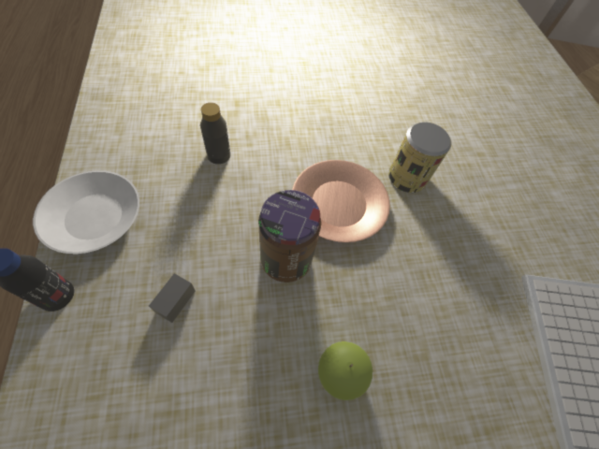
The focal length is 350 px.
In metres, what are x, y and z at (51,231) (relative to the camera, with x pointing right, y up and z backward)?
(-0.382, -0.011, -0.537)

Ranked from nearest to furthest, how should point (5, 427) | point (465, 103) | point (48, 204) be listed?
point (5, 427) < point (48, 204) < point (465, 103)

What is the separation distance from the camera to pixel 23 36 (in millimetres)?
1878

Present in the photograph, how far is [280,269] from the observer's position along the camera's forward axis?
494 millimetres

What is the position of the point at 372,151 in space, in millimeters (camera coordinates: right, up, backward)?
(143, 145, -690)

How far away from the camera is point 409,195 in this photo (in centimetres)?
64.2

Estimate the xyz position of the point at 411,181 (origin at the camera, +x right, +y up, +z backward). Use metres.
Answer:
(0.197, 0.075, -0.613)

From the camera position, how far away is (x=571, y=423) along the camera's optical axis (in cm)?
45.5

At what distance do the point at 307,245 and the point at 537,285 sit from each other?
38.9 centimetres

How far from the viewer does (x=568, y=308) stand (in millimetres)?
536

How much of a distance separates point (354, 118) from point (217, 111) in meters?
0.304

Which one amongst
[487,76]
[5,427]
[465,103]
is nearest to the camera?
[5,427]

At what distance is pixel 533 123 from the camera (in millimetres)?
767

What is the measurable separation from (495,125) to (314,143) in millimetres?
404

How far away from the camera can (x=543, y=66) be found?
2.871 ft

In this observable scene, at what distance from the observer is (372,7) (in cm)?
95.4

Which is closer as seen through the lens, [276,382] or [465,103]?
[276,382]

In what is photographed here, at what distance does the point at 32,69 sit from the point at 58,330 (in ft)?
6.136

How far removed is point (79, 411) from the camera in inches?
17.13

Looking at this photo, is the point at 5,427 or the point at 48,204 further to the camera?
the point at 48,204

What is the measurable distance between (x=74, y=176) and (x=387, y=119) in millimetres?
598

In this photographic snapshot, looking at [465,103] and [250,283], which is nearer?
[250,283]

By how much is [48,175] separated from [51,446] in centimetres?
135.9
